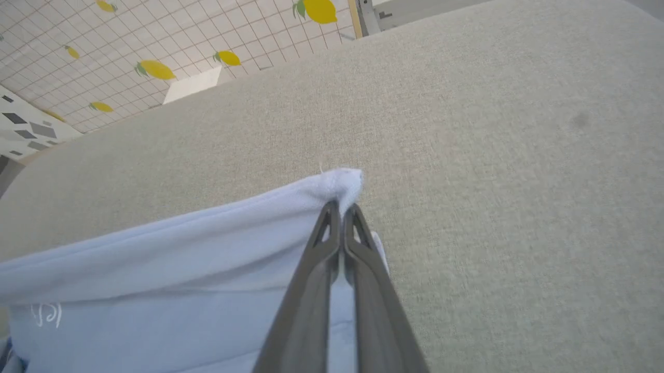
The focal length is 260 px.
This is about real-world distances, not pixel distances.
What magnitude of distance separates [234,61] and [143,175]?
2.281ft

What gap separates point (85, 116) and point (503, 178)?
1.457 meters

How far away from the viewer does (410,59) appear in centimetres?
28.6

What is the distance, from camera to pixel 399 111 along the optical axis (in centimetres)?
24.7

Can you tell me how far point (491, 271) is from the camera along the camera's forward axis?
164 millimetres

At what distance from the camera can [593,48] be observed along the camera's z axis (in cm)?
22.8

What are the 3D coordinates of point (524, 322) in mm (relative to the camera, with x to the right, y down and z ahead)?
(114, 81, 148)

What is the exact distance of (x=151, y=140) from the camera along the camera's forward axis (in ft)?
1.160

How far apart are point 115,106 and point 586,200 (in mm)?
1367

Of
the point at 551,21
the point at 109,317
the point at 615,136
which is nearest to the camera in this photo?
the point at 615,136

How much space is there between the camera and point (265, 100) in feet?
1.054

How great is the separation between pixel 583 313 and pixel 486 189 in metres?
0.091

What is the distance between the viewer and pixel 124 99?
0.970m

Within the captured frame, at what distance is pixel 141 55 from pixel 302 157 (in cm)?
91.8

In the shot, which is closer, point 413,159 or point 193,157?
point 413,159

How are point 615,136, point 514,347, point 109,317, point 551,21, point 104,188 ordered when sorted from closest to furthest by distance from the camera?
1. point 514,347
2. point 615,136
3. point 109,317
4. point 551,21
5. point 104,188

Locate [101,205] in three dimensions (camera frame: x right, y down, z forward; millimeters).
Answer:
(-288, 25, 310)

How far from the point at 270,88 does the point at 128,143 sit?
9.26 inches

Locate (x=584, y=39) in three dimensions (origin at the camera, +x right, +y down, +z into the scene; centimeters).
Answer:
(24.6, -14.3, 23.6)

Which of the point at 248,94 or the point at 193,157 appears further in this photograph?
the point at 248,94

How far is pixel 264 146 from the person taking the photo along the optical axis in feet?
0.898

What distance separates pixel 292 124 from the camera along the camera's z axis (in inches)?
11.04
